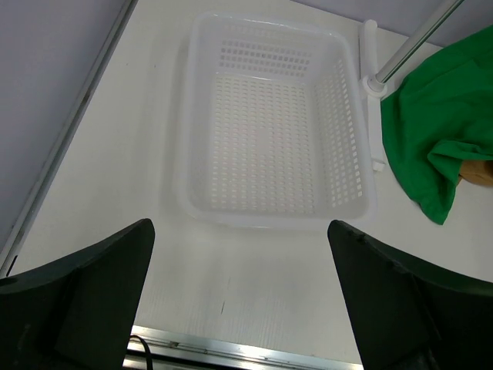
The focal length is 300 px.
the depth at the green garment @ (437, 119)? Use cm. 56.7 cm
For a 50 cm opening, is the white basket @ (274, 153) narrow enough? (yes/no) Yes
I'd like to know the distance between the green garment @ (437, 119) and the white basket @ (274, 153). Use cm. 32.7 cm
